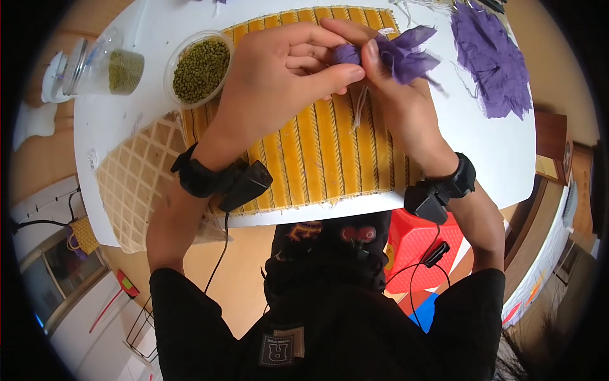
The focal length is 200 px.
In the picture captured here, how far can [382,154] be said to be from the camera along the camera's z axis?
0.715ft

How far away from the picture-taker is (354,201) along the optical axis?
0.236 m

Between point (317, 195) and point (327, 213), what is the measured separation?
0.090 feet

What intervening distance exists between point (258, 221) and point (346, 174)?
5.07 inches

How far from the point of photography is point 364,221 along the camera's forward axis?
400mm

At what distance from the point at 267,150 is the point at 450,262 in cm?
76.2

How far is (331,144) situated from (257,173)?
0.092m

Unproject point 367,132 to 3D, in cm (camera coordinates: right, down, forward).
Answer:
(7.0, -6.5, 21.2)

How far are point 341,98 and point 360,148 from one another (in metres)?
0.062

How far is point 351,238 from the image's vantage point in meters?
0.424

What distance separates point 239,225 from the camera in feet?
0.834

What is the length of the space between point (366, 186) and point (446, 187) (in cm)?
9.7

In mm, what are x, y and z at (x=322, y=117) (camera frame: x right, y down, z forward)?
(17, -81, 210)

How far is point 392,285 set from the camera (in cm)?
58.2

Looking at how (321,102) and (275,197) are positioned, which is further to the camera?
(275,197)

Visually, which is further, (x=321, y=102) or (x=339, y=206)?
(x=339, y=206)

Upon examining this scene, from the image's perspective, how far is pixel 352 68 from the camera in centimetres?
11.9

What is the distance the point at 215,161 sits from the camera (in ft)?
0.467

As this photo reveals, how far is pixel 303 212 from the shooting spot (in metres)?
0.242

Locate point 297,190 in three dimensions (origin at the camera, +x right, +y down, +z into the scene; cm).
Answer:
(-1.2, 0.2, 23.2)
